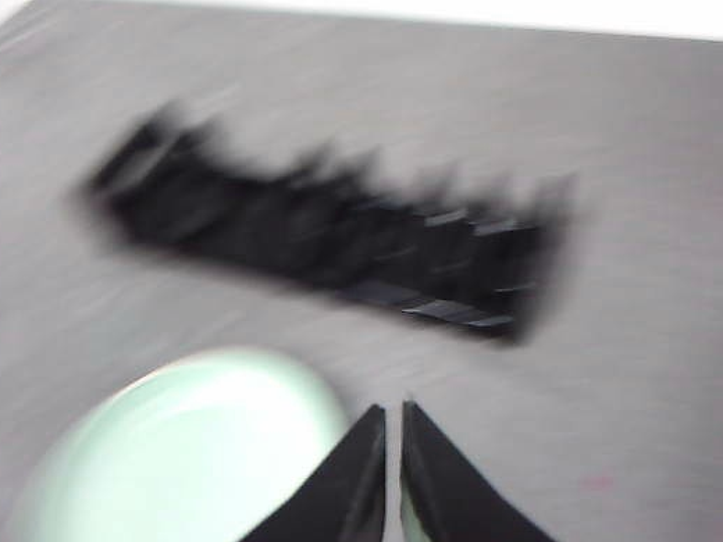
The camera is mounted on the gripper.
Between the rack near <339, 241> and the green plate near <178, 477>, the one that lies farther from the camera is the rack.
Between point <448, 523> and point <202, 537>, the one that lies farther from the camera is point <202, 537>.
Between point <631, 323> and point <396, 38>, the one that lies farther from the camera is point <396, 38>.
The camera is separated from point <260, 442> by 45 cm.
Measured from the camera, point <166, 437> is 46 cm away.
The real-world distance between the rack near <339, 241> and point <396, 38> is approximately 35 cm.
